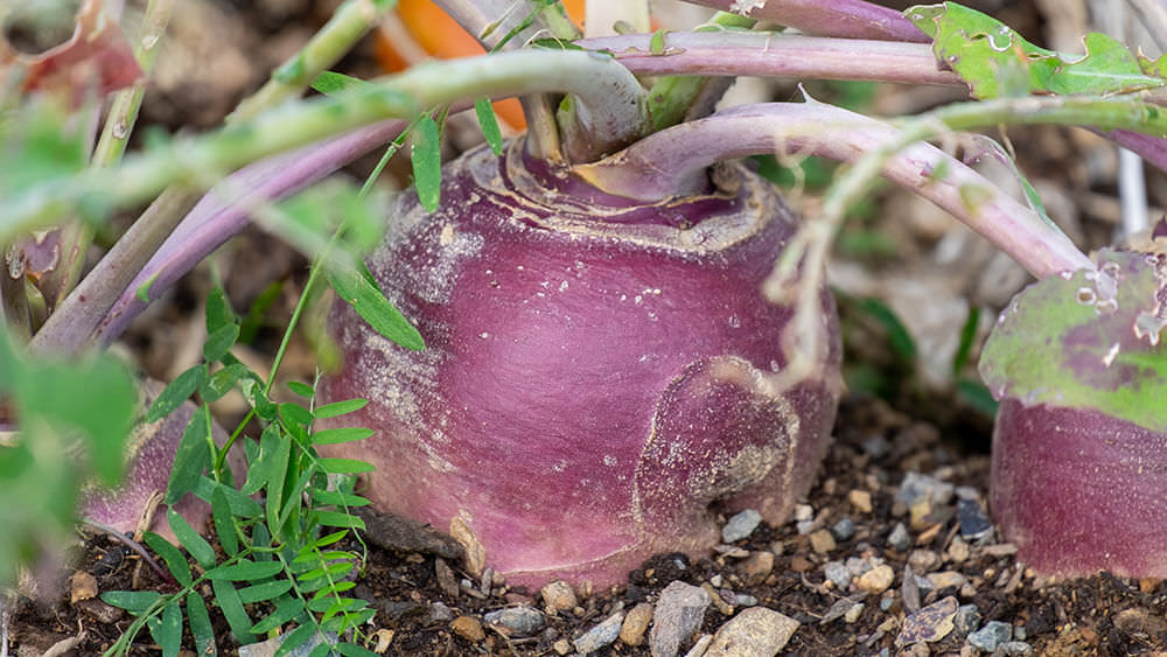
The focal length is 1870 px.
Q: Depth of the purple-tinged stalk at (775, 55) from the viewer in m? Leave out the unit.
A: 0.424
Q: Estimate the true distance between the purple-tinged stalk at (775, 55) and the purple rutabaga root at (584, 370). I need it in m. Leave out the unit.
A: 0.085
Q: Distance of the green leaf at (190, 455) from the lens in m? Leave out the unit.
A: 0.421
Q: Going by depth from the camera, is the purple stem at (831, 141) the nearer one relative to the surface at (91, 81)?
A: No.
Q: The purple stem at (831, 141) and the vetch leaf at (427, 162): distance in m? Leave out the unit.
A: 0.090
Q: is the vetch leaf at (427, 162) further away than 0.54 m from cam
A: No.
